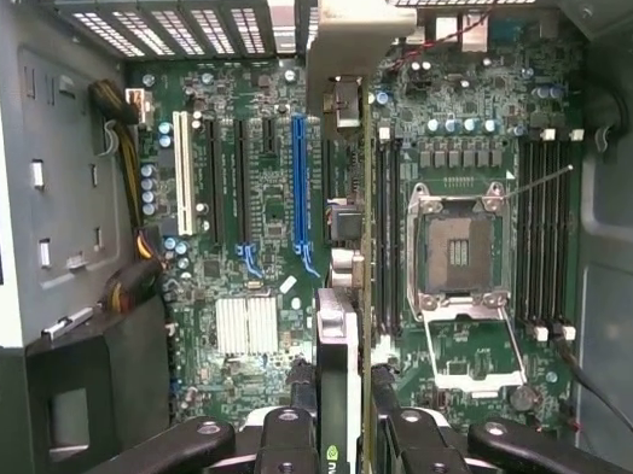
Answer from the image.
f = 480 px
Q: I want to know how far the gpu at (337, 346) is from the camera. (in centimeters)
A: 13.0 centimeters, roughly.
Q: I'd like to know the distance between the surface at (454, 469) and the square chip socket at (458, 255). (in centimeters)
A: ~28.4 centimeters
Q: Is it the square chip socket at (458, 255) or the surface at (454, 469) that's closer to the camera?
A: Looks like the surface at (454, 469).
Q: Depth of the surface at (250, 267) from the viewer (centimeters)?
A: Roughly 33.6 centimeters from the viewpoint.
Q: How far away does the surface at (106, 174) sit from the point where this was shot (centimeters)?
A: It's 30.5 centimeters away.
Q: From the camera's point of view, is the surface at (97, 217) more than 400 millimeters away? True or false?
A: false
